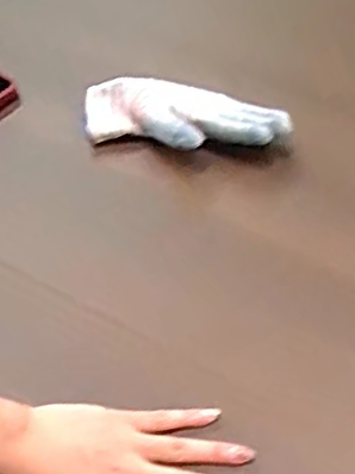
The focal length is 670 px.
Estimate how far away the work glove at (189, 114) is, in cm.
63.7
